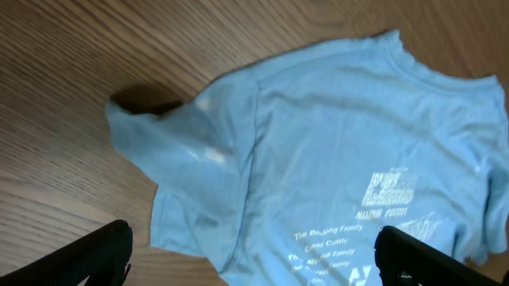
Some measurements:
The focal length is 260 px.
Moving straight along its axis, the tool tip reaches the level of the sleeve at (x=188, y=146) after 5.5 in.
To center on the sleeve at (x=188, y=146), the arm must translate left.
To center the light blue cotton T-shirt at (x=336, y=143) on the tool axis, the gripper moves 3.7 in right and 2.3 in down.
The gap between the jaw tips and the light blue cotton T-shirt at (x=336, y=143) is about 9.0 in.
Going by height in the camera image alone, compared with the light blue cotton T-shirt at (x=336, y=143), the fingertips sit lower.
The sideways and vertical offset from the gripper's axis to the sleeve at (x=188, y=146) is 2.4 in left and 1.3 in down.
